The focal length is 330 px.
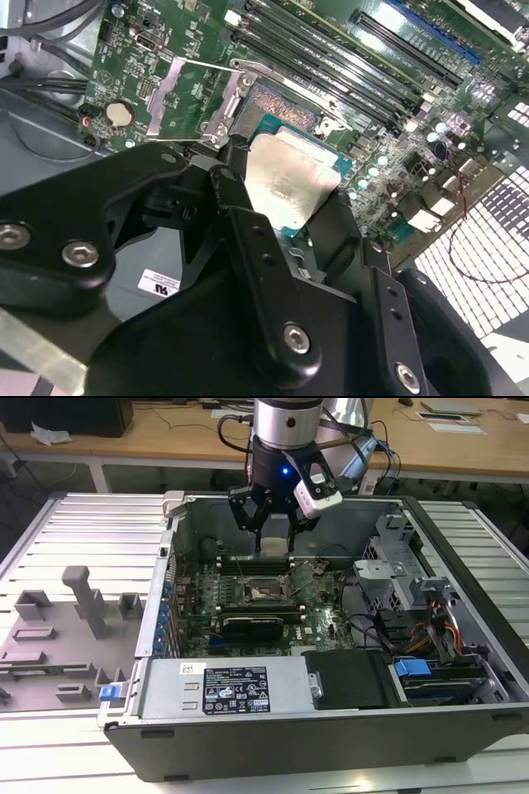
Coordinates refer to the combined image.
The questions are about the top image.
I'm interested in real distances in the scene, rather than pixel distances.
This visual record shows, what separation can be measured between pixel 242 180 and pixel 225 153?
0.030 metres

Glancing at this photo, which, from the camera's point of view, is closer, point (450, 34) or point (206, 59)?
point (450, 34)

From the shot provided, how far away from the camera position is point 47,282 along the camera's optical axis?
2.08 inches

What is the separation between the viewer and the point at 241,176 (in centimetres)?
12.5

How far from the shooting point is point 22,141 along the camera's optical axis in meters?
0.242

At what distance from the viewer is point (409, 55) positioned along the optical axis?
226mm

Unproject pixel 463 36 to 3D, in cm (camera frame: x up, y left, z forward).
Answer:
(9.3, -11.7, 18.9)

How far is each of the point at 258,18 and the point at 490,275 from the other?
0.771 ft

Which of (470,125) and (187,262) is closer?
(187,262)

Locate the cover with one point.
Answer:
[163, 92]

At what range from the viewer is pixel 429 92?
0.220 m

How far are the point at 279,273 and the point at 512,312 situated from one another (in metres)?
0.199

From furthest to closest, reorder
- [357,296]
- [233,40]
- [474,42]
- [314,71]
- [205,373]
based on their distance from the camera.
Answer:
[314,71] > [233,40] > [474,42] > [357,296] > [205,373]

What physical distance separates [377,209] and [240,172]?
21.6 cm

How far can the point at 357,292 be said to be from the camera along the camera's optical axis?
0.097 metres

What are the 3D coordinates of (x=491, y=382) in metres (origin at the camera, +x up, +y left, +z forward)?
(-0.045, -0.056, 0.079)

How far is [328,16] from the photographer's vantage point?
0.220 meters

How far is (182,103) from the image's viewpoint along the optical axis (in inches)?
10.20
